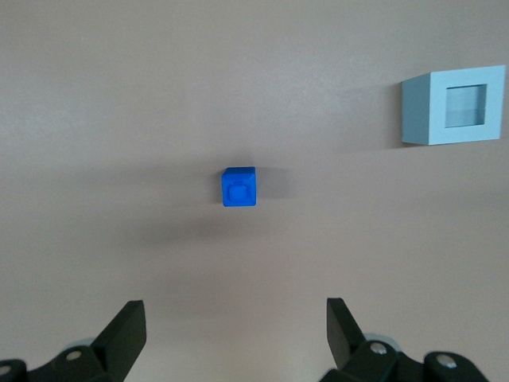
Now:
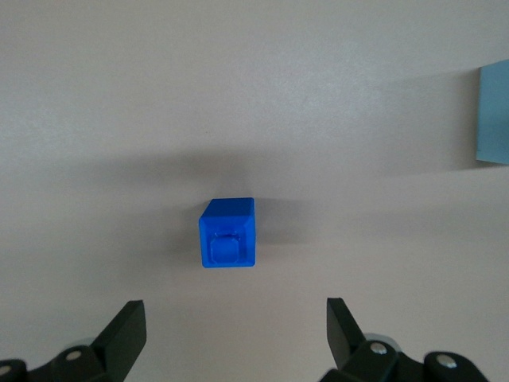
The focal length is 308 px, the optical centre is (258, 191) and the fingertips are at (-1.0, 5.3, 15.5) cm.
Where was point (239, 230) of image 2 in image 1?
[246, 181]
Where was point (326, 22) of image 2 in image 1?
[302, 51]
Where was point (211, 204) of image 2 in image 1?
[228, 169]
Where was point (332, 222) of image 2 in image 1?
[308, 183]
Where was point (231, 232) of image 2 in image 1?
[241, 183]
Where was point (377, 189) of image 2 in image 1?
[337, 161]
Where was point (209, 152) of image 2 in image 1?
[225, 136]
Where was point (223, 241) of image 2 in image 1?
[237, 187]
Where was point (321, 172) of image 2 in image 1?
[300, 149]
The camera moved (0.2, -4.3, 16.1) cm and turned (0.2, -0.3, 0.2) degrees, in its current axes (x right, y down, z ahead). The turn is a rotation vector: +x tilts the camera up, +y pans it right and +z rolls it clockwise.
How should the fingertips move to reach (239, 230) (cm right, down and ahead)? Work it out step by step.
In image 1: (246, 181)
Lens distortion: small
Without the rotation = (246, 181) rotated by (-0.2, 0.3, -0.2) degrees = (248, 182)
Parallax in y = 182 − 230 = -48 px
Pixels from centre = 182 − 191 = -9 px
Depth = (focal length × move down − pixels from centre × move ahead) ÷ parallax = (308 × (-4.3) − (-9) × 16.1) ÷ (-48) = (-1324.4 − (-144.9)) ÷ (-48) = -1179.5 ÷ (-48) = 24.6 cm
Right of the camera = (x − centre x) × depth ÷ focal length = (239 − 258) × 24.6 ÷ 308 = -1.5 cm
Down from the camera = (y − centre y) × depth ÷ focal length = (230 − 191) × 24.6 ÷ 308 = 3.1 cm
Offset = (right, down, depth) − fingertips = (-1.5, 3.1, 24.6) − (-1.0, 5.3, 15.5) = (-0.5, -2.2, 9.1) cm
Between the fingers? no
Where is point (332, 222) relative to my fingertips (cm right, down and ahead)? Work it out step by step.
In image 1: (308, 183)
Lens distortion: small
Without the rotation = (308, 183) rotated by (-0.2, 0.3, -0.2) degrees = (310, 184)
Parallax in y = 184 − 222 = -38 px
Pixels from centre = 184 − 191 = -7 px
Depth = (focal length × move down − pixels from centre × move ahead) ÷ parallax = (308 × (-4.3) − (-7) × 16.1) ÷ (-38) = (-1324.4 − (-112.7)) ÷ (-38) = -1211.7 ÷ (-38) = 31.9 cm
Right of the camera ≈ 7.8 cm
Down from the camera ≈ 3.2 cm
Offset = (right, down, depth) − fingertips = (7.8, 3.2, 31.9) − (-1.0, 5.3, 15.5) = (8.8, -2.1, 16.4) cm
Between the fingers? no
